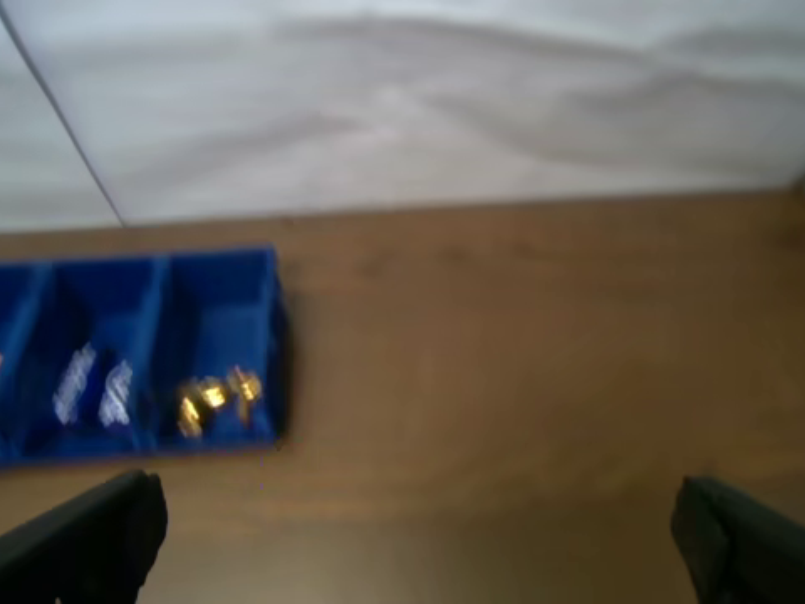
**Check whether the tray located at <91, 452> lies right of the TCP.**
No.

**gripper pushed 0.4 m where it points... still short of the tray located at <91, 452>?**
No.

